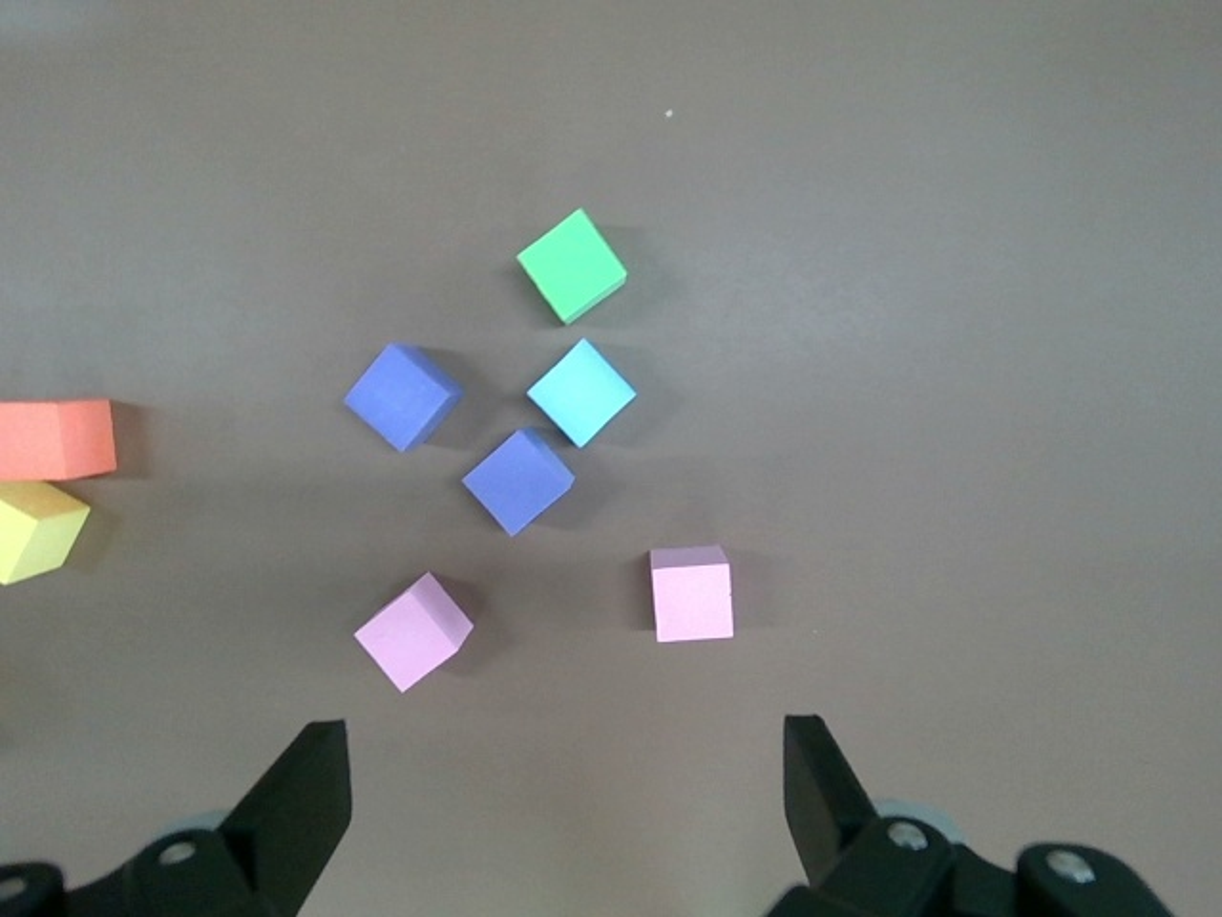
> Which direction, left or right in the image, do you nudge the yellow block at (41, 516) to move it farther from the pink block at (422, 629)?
left
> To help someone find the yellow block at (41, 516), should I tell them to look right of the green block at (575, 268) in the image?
no
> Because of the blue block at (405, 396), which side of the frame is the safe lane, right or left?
right
